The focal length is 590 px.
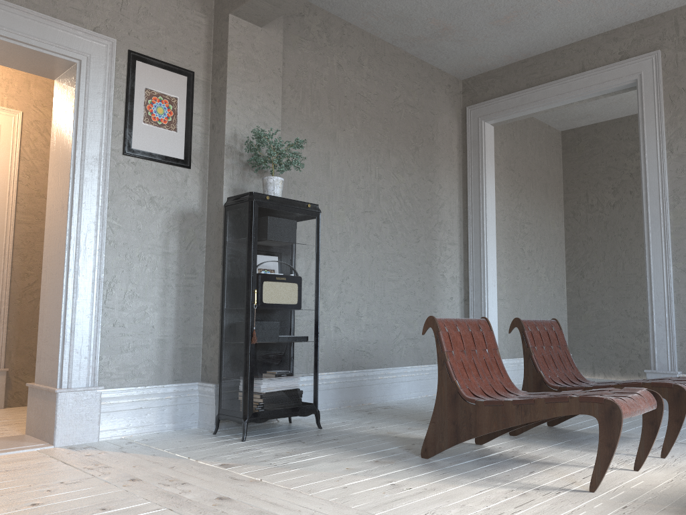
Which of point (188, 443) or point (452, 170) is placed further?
point (452, 170)

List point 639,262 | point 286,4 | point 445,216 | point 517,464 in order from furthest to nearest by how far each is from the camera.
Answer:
point 639,262 > point 445,216 > point 286,4 > point 517,464

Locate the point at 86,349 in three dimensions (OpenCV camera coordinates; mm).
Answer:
(-1614, 526, 3390)

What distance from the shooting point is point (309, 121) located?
15.7 ft

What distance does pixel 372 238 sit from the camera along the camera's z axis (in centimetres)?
523

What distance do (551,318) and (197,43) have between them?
5384mm

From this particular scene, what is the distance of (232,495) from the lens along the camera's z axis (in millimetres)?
2332

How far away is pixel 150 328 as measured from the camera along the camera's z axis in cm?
369

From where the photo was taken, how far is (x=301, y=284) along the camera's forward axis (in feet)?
12.5

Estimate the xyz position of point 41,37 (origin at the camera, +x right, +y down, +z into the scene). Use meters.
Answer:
(-1.84, -1.24, 3.34)

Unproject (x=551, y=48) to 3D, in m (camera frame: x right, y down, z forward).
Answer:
(1.76, -2.00, 5.69)

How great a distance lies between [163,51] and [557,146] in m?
5.68

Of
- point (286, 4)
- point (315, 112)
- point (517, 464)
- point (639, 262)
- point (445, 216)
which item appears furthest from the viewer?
point (639, 262)

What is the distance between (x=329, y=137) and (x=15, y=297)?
9.33 feet

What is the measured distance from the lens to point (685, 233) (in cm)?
476

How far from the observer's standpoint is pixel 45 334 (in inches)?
137

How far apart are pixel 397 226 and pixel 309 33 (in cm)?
182

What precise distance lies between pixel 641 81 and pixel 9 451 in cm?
528

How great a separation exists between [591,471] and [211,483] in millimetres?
1711

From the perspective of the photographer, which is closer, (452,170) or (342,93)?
(342,93)

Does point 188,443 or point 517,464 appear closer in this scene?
point 517,464

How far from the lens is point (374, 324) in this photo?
16.9 feet

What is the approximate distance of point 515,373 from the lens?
6765 mm
